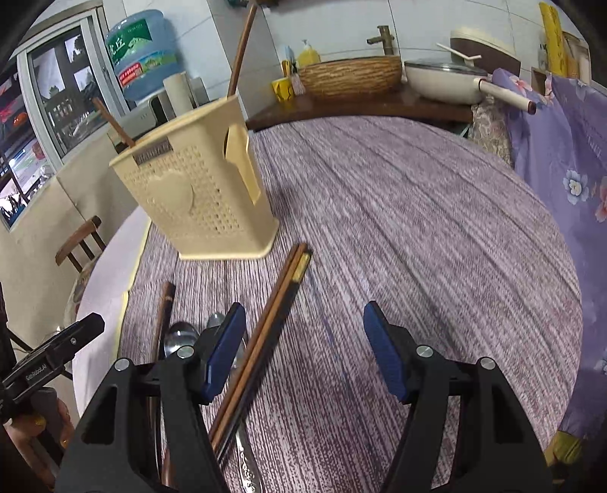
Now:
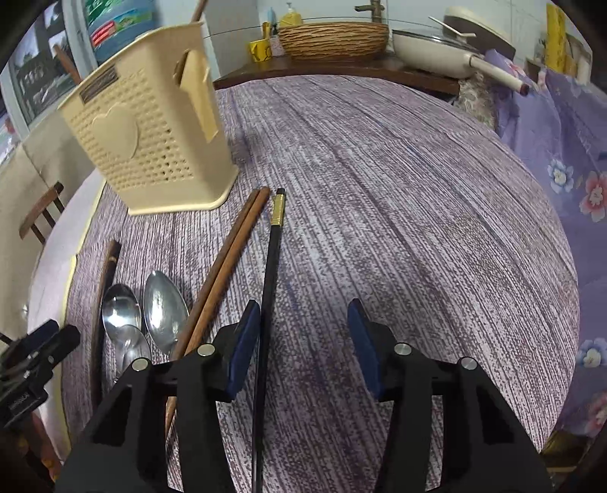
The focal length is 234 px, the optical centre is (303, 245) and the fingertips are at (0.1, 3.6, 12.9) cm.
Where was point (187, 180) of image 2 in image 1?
[237, 235]
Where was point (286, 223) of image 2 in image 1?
[323, 272]
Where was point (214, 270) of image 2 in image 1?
[265, 312]
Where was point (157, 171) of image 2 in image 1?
[210, 226]
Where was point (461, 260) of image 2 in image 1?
[467, 295]
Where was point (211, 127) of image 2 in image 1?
[255, 190]
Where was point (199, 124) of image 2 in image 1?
[246, 190]
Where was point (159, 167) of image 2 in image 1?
[212, 224]
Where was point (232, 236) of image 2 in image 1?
[279, 283]
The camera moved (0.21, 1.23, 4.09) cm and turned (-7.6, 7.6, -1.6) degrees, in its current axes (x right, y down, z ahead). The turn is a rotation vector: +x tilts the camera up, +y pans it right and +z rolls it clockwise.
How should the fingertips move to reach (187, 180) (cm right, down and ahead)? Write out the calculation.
In image 1: (237, 235)
Lens distortion: too large to triangulate
Depth ≈ 17.0 cm
Right of the camera ≈ -9.5 cm
Down from the camera ≈ -5.3 cm
From the fingertips = (right, down, depth) - fingertips = (-9.5, -5.3, 17.0) - (0.1, 3.6, 12.9) = (-9.6, -8.9, 4.1) cm
Between the fingers? no
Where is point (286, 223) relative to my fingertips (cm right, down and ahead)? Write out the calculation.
In image 1: (323, 272)
Lens distortion: small
Without the rotation = (323, 272) rotated by (7.6, -7.6, 1.6) degrees = (292, 241)
Parallax in y = 241 - 223 = 18 px
Pixels from centre = 241 - 245 = -4 px
Depth = (focal length · move down - pixels from centre · move ahead) / parallax = (234 · 1.23 - (-4) · 4.09) / 18 = (287.82 - (-16.36)) / 18 = 304.18 / 18 = 16.9 cm
Right of the camera = (x - centre x) · depth / focal length = (286 - 303) · 16.9 / 234 = -1.2 cm
Down from the camera = (y - centre y) · depth / focal length = (223 - 245) · 16.9 / 234 = -1.6 cm
From the fingertips = (right, down, depth) - fingertips = (-1.2, -1.6, 16.9) - (0.1, 3.6, 12.9) = (-1.3, -5.2, 4.0) cm
Between the fingers? no
